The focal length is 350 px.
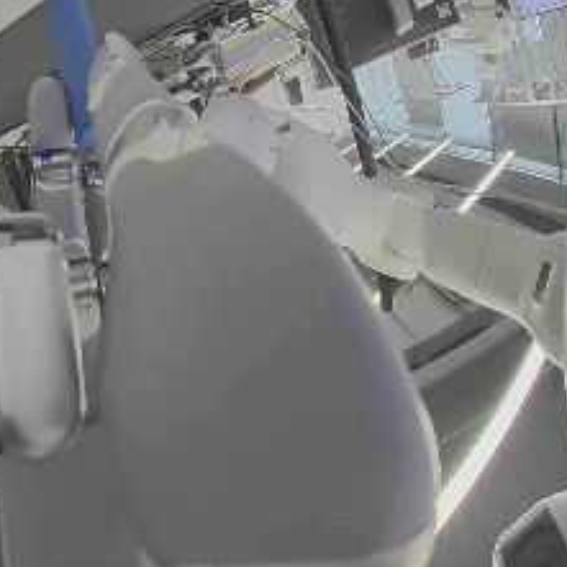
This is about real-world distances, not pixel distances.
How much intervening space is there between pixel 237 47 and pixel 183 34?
31.8cm

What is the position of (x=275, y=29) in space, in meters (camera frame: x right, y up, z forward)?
(0.005, 0.505, 0.782)

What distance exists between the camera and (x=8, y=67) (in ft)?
0.902

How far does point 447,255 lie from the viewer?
1.503ft

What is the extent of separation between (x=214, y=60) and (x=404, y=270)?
553 millimetres

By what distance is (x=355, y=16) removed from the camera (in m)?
1.130

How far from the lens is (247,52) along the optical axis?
812 mm

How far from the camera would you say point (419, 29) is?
1.122 m

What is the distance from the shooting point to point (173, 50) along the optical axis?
21.10 inches

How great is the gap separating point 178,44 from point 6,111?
1.071 ft

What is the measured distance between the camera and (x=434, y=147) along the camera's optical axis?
14.293 feet

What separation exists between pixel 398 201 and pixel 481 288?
148 mm

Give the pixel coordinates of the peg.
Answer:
[70, 50]

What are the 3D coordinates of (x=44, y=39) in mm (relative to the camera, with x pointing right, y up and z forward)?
(-249, 210, 269)

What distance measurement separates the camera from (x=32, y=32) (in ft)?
0.774
